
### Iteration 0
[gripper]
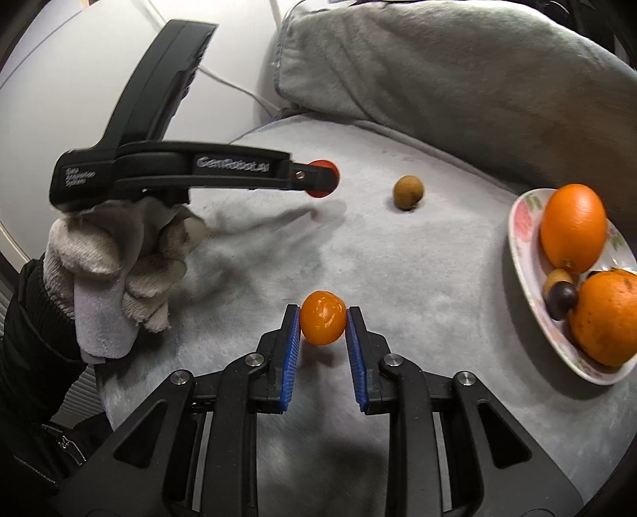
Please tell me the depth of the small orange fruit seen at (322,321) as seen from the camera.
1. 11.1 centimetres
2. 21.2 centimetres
1

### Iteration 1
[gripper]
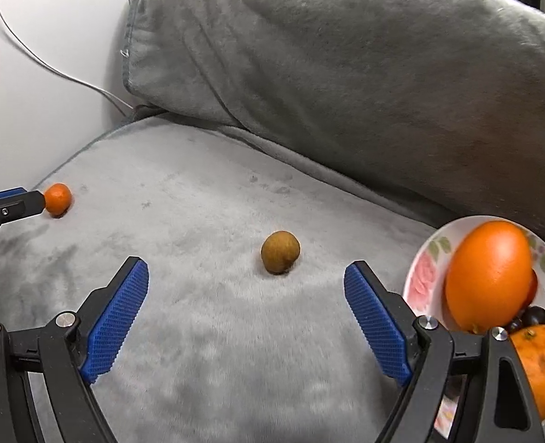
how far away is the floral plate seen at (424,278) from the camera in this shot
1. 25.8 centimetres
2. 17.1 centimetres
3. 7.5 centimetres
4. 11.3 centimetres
2
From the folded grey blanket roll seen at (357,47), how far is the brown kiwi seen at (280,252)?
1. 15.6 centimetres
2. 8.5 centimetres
1
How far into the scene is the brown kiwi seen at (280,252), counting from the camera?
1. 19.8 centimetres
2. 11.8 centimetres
1
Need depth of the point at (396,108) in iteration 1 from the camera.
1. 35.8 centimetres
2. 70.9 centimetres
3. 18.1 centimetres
3
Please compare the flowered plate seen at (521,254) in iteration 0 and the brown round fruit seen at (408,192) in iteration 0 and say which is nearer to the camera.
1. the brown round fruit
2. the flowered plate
2

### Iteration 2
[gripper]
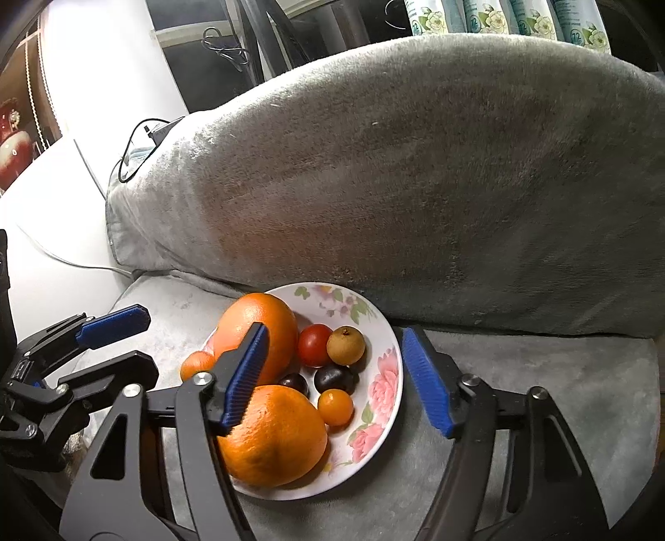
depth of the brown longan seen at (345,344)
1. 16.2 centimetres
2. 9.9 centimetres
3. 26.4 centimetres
1
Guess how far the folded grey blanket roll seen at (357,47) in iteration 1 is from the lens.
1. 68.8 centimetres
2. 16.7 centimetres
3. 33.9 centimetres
2
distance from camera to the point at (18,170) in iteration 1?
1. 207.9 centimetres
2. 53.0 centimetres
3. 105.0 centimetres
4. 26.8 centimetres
4

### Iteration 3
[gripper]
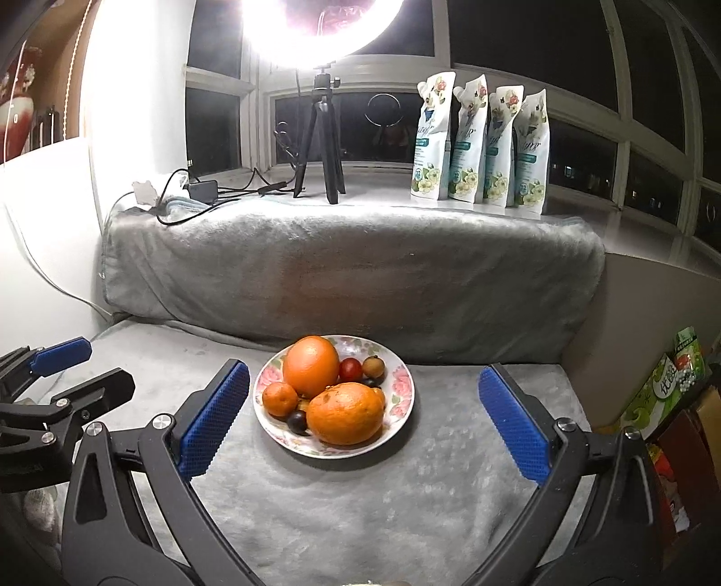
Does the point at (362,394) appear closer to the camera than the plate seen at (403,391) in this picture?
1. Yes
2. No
1
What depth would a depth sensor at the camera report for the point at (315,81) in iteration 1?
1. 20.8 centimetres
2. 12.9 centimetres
1

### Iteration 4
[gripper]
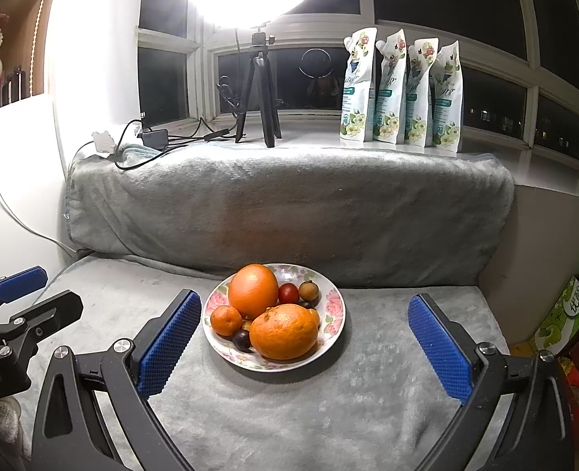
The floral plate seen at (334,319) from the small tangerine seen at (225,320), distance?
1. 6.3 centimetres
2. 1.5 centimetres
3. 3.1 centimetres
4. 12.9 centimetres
4
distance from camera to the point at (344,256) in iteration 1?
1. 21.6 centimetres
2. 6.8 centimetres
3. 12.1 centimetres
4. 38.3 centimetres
1
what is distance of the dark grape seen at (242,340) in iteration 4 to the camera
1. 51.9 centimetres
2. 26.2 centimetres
2
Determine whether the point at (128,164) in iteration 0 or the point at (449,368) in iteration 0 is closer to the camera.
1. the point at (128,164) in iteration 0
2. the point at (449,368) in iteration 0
1
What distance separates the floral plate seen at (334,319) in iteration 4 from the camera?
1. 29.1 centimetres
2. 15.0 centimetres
1
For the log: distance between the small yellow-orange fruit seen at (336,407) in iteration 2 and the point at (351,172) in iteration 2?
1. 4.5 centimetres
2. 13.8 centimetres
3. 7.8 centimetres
2
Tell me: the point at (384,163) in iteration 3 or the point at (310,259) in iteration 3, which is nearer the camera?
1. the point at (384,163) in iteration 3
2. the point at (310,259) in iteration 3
2
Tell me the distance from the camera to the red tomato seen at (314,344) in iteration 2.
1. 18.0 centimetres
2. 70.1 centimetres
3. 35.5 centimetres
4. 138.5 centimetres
1
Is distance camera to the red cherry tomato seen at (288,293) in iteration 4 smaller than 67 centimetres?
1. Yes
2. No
1
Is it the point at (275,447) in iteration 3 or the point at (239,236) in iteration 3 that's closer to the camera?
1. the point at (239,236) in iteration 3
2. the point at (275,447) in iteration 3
2
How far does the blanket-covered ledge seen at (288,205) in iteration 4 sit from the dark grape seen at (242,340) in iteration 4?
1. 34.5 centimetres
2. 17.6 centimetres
2
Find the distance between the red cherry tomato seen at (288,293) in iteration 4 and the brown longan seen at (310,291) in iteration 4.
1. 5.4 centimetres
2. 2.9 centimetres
2
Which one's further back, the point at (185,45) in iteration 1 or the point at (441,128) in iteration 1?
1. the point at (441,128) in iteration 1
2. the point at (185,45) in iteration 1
2
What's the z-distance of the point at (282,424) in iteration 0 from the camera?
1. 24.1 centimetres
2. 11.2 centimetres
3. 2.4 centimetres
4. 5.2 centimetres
2
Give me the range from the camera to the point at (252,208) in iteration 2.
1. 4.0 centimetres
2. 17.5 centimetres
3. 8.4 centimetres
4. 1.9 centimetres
2
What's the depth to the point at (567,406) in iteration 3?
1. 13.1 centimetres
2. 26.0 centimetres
2
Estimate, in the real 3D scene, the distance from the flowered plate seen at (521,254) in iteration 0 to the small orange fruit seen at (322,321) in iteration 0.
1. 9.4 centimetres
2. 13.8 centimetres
2
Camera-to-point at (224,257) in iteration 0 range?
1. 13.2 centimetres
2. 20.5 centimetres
2
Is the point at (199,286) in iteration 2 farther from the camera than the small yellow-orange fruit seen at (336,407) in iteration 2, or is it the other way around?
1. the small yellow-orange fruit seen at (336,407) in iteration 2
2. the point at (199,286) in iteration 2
2
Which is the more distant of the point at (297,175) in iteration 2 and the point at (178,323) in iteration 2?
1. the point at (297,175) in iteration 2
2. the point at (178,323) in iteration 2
2
